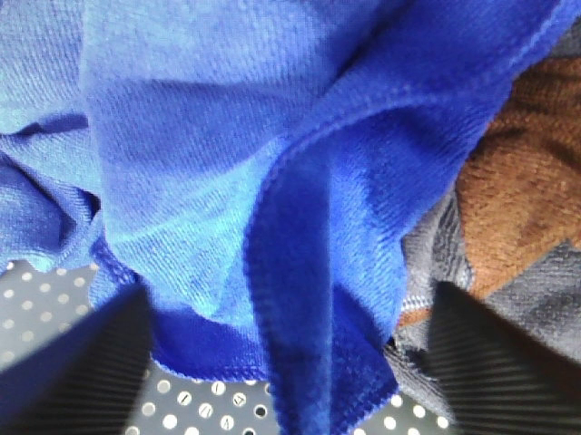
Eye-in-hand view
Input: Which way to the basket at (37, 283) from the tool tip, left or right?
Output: Left.
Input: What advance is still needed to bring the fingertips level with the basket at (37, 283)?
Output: 8.0 cm.
